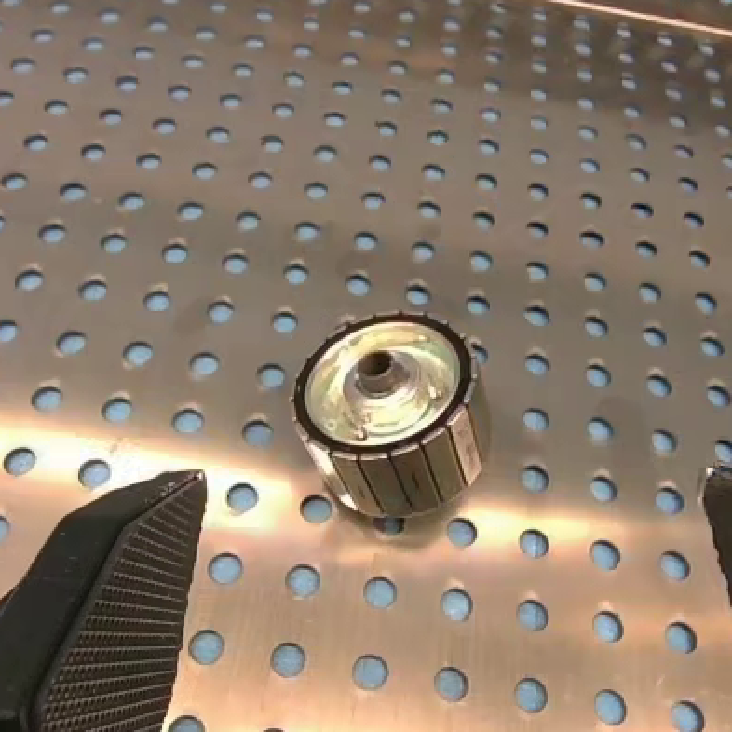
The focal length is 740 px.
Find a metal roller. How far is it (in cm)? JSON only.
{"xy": [392, 425], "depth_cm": 14.7}
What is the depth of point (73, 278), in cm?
19.1
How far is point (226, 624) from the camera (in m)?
0.150
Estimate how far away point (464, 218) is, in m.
0.218
